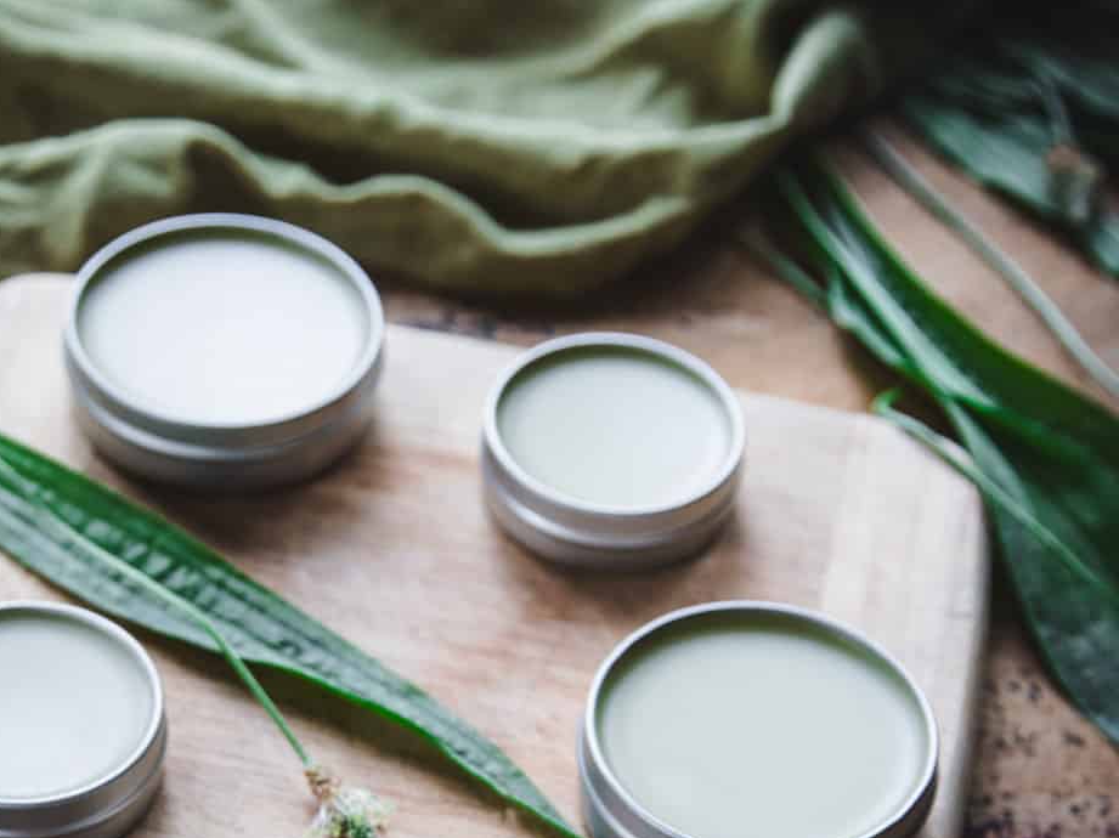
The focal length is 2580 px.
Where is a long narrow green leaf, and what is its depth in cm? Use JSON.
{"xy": [141, 561], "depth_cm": 52.9}
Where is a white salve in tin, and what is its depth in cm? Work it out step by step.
Position in the image: (757, 762)
Endpoints: (586, 725), (932, 798)
Apparent size = √((932 - 586)² + (798 - 725)²) = 354 px
True size ≈ 6.7 cm
Depth = focal length × true size / apparent size = 2580 × 6.7 / 354 = 48.8 cm
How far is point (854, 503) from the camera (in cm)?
54.4
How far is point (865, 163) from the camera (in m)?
0.623
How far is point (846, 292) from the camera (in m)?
0.591
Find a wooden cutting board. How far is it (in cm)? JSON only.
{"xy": [430, 630], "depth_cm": 52.5}
